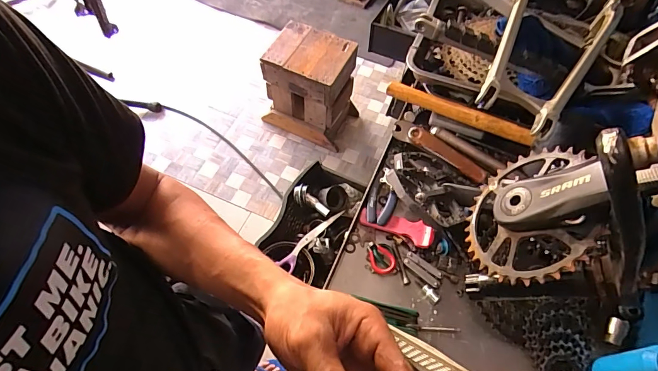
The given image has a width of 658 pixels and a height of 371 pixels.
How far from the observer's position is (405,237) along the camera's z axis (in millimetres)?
607

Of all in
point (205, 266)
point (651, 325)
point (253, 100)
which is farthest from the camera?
point (253, 100)

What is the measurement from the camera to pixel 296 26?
150.3 cm

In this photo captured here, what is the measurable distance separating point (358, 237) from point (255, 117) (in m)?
1.31

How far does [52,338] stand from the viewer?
0.721ft

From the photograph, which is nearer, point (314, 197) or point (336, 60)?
point (314, 197)

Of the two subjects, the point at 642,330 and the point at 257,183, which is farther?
the point at 257,183

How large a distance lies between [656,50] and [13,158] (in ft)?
1.12

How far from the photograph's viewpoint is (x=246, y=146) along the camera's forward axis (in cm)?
169.8

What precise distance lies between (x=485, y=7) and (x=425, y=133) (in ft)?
1.07

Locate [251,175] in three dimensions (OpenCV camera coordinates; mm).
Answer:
(-332, -42, 1633)

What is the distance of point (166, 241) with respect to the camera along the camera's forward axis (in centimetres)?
38.6

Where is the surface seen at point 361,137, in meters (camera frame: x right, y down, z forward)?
(0.150, -0.223, 1.752)

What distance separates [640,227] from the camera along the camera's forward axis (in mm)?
234

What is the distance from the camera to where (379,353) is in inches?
10.17

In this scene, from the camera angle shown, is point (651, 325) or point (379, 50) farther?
point (379, 50)

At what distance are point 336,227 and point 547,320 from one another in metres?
0.36

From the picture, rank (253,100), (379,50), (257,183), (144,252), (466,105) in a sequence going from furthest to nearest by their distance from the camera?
(253,100) → (257,183) → (379,50) → (466,105) → (144,252)

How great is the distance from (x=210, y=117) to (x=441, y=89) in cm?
133.0

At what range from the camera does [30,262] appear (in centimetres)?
20.8

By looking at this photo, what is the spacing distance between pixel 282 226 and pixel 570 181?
51.4cm

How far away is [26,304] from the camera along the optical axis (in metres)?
0.20

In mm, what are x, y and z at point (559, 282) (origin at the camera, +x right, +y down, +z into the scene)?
(209, 88, 344)
